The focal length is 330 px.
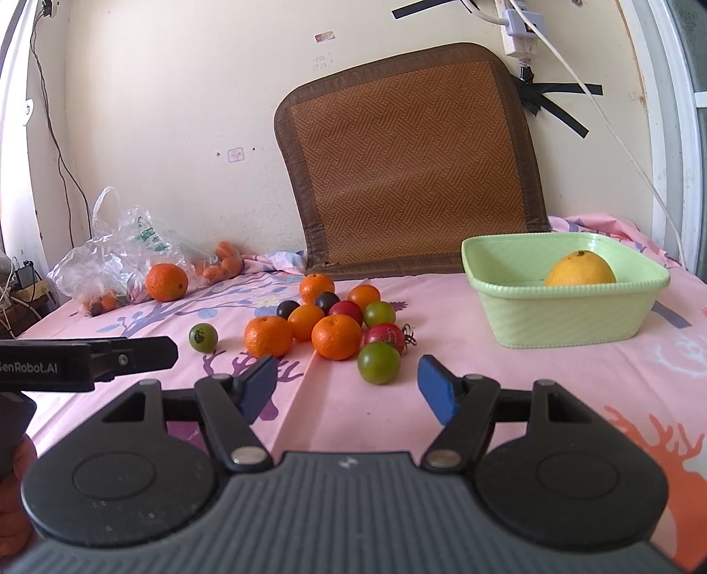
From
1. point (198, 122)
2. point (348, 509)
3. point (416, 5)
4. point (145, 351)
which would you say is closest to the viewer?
point (348, 509)

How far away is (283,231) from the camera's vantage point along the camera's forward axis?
1.871ft

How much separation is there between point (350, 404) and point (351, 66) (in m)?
0.48

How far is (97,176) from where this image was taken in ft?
2.06

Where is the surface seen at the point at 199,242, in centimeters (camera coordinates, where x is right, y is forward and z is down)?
(-29.3, 61.9, -8.2)

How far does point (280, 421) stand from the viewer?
18.9 centimetres

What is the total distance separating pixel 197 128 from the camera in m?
0.54

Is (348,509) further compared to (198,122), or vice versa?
(198,122)

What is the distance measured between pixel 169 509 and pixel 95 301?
585 mm

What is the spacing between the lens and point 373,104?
43.9cm

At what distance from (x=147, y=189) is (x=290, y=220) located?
35.3 centimetres

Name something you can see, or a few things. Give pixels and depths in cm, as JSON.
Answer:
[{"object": "green basket", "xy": [521, 318], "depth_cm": 19.7}, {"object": "green tomato", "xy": [379, 362], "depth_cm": 20.4}]

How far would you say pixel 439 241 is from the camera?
47.9 cm

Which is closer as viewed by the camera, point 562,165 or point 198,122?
point 562,165

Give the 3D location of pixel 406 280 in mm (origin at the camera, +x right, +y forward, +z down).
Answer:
(74, 392, -3)

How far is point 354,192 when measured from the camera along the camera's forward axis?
498mm

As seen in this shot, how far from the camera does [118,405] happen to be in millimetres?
67

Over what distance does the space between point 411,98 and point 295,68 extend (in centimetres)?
20.1
